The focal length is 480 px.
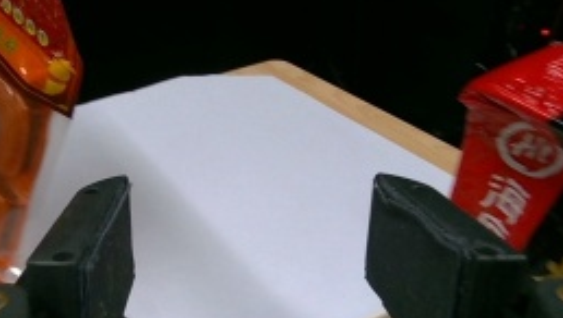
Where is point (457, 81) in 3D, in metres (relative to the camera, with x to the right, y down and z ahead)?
(0.564, -0.252, 1.658)

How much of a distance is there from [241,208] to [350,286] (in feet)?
0.400

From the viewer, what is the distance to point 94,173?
0.458 meters

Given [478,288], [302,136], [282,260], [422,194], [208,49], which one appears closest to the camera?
[478,288]

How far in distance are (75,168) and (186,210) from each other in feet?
0.448

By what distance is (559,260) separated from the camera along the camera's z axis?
0.659 ft

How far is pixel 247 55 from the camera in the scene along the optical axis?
61.62 inches

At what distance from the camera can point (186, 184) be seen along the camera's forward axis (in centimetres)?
45.6

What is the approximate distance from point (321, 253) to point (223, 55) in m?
1.198

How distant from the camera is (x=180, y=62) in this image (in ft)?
4.566

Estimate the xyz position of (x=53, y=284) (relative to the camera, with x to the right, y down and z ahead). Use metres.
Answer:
(-0.032, 0.018, 0.062)

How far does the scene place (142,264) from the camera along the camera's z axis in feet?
1.191

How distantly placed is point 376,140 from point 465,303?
1.563ft

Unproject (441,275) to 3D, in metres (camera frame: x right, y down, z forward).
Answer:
(0.025, 0.019, 0.079)

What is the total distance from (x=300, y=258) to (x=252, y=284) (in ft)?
0.158

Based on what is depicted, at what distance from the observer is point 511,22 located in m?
1.808

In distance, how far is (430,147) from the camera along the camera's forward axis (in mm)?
566

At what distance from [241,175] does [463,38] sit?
4.330 ft

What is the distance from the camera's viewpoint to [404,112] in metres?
1.764

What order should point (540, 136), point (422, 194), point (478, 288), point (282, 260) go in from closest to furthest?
point (478, 288), point (422, 194), point (540, 136), point (282, 260)

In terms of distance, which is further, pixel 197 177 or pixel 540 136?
pixel 197 177

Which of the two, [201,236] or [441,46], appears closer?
[201,236]

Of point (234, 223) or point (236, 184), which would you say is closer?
point (234, 223)
